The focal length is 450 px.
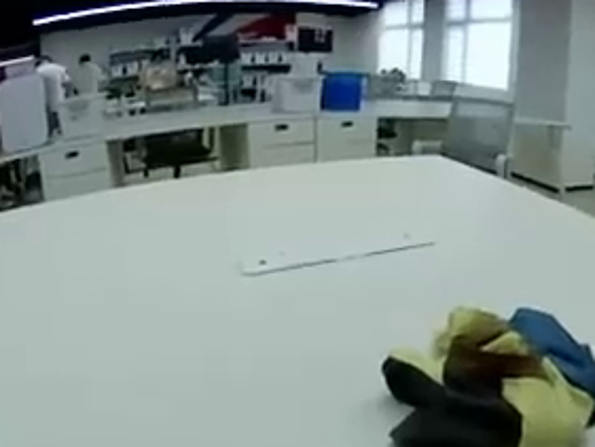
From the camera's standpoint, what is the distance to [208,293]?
1.814ft

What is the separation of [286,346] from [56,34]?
7.071m

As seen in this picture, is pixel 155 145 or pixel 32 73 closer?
pixel 32 73

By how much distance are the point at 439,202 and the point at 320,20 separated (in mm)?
6589

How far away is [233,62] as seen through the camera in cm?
580.8

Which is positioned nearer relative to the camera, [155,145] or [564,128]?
[155,145]

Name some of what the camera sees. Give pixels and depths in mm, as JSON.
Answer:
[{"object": "crumpled garment", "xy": [490, 405], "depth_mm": 270}, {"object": "white table", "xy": [39, 342], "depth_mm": 452}, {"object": "thin pale strip", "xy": [335, 251], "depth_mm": 661}]

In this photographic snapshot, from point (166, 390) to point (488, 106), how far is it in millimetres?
2871

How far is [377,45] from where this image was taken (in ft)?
21.904

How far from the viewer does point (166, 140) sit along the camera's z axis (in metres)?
3.216

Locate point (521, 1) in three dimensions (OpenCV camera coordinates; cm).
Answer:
(239.3, -262.3, 414.0)

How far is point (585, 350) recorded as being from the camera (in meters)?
0.354

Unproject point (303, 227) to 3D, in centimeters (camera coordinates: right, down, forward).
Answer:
(1.1, 0.7, 76.3)

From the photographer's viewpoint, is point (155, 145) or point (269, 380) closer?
point (269, 380)

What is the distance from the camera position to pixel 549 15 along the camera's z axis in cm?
380.7

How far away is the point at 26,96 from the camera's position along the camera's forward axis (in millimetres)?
2005

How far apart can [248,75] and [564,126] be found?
3894mm

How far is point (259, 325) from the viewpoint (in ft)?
1.573
